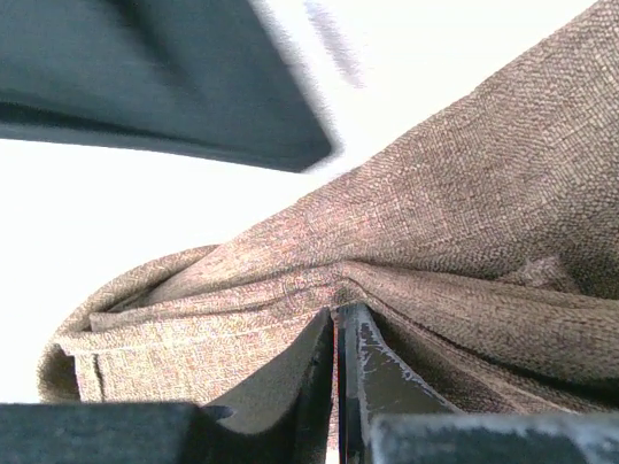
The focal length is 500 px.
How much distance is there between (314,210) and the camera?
0.151m

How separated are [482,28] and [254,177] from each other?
8.9 centimetres

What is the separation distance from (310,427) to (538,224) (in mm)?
68

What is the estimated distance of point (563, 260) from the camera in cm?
10.9

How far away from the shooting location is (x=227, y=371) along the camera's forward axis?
0.174 m

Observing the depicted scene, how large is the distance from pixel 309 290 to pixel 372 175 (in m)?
0.040

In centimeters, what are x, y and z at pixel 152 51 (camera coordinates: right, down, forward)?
(-2.8, -3.2, 9.2)

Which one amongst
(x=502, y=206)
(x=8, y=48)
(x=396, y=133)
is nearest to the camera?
(x=8, y=48)

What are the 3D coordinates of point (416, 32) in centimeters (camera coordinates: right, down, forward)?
(2.8, -5.2, 12.7)

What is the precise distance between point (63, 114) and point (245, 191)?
8.6 cm

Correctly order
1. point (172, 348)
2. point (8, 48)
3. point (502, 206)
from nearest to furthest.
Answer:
point (8, 48), point (502, 206), point (172, 348)

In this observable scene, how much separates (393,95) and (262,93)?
0.048 m

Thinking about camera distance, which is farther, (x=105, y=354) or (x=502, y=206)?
(x=105, y=354)

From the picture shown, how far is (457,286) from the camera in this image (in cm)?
11.9

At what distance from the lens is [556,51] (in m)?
0.105

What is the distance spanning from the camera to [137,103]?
0.317ft

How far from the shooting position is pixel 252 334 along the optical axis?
16.6 centimetres

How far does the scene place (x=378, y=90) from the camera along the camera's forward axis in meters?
0.137

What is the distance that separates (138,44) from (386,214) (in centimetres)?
7.3

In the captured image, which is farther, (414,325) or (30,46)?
(414,325)

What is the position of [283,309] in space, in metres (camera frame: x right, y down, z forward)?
(-0.008, 0.024, 0.158)

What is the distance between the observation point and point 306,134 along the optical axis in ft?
0.359

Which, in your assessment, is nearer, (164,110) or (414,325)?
(164,110)
